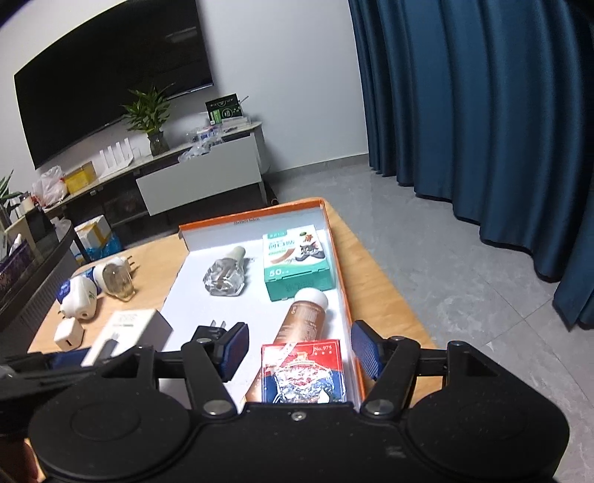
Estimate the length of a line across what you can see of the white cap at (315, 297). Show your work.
Actual size ≈ 3.0 cm
Endpoints: (297, 292), (328, 302)
Apparent size = √((328 - 297)² + (302 - 292)²) = 33 px
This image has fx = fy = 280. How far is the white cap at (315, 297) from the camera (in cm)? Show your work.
Distance from the camera = focal length × actual size / apparent size = 280 × 3.0 / 33 = 25.5 cm
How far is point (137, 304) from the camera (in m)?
0.35
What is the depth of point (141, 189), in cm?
117.0
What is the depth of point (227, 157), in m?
1.22
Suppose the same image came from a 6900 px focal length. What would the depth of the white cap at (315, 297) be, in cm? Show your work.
Distance from the camera = focal length × actual size / apparent size = 6900 × 3.0 / 33 = 627.3 cm
